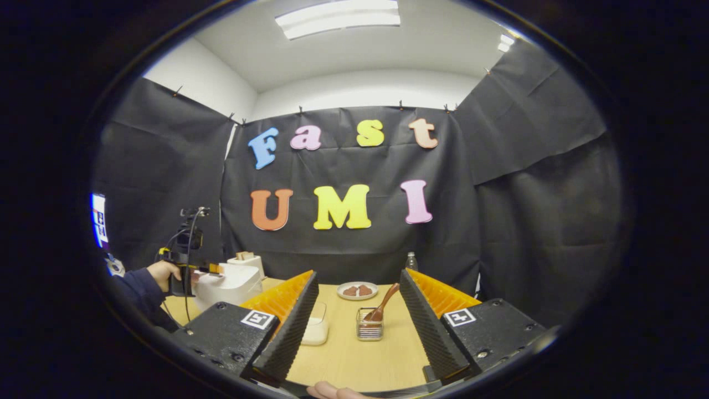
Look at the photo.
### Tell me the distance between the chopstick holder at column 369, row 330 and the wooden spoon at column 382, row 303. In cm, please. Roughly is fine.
10 cm.

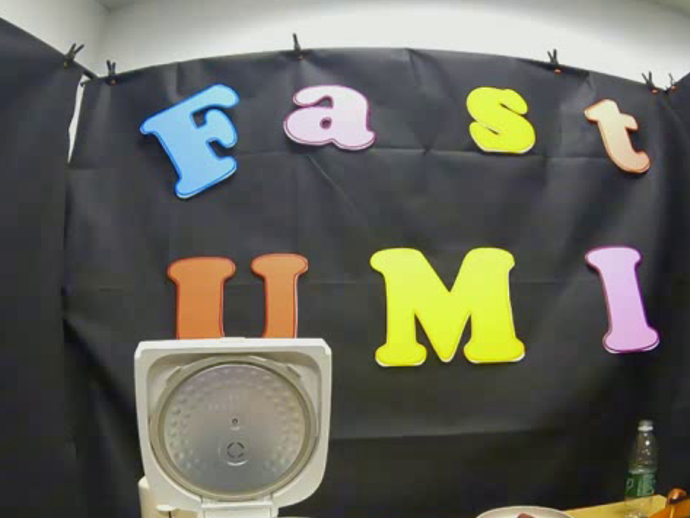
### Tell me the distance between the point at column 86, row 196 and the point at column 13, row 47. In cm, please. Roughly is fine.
54 cm.

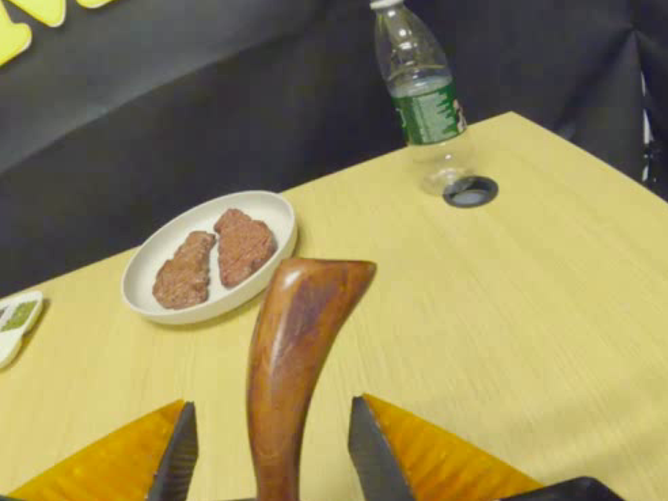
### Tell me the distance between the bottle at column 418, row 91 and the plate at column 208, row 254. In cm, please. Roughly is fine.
27 cm.

